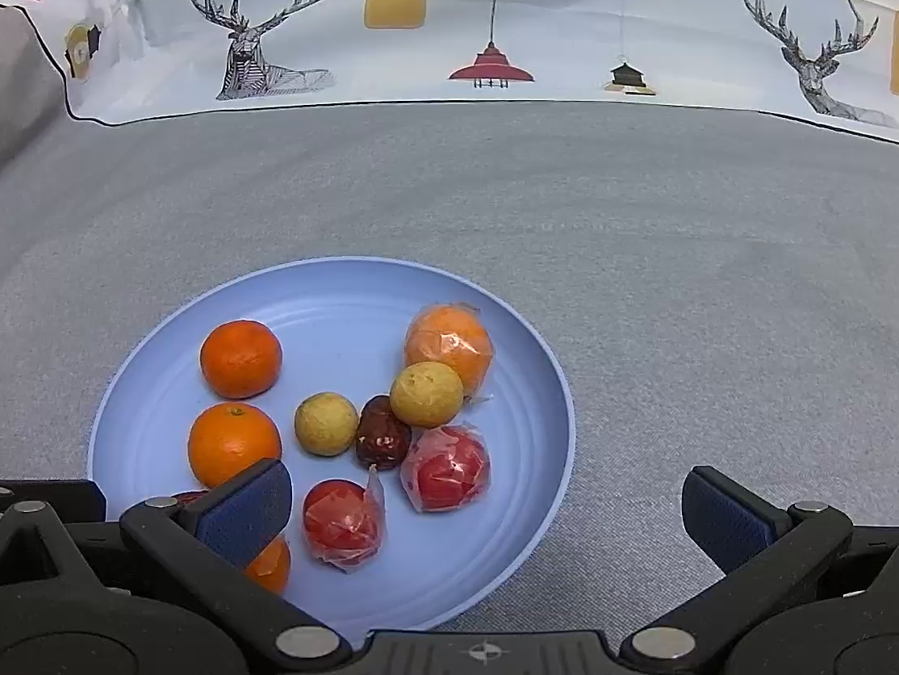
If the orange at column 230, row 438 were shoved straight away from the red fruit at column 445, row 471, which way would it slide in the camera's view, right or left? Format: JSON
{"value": "left"}
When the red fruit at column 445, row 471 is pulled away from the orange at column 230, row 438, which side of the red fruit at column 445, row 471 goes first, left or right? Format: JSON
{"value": "right"}
